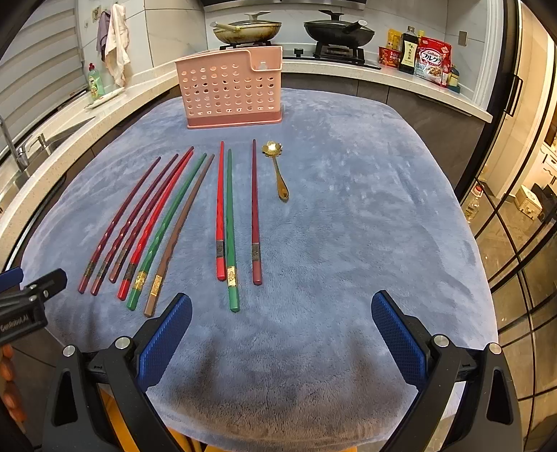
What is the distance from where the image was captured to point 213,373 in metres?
0.131

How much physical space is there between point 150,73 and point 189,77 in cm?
64.3

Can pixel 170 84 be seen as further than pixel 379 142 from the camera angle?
Yes

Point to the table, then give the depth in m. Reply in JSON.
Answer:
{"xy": [353, 225], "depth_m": 0.220}

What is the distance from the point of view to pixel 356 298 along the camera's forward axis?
17.0 cm

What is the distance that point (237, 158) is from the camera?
0.984 feet

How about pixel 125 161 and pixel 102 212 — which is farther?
pixel 125 161

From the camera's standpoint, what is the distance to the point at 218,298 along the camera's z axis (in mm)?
172

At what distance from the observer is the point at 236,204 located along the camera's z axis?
24.2 cm

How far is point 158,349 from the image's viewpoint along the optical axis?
0.070 metres

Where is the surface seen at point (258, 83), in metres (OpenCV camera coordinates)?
(-0.034, -0.239, 0.319)

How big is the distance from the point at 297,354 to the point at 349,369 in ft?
0.135

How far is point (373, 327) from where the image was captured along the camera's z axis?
0.501 ft

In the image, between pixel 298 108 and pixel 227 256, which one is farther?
pixel 298 108

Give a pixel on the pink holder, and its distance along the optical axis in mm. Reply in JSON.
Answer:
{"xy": [231, 94], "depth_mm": 329}

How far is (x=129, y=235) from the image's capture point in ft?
0.708

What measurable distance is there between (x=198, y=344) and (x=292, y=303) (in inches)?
3.22

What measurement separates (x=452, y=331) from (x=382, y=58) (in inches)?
48.60

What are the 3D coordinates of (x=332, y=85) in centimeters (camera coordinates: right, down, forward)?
(18.8, -50.5, 67.1)
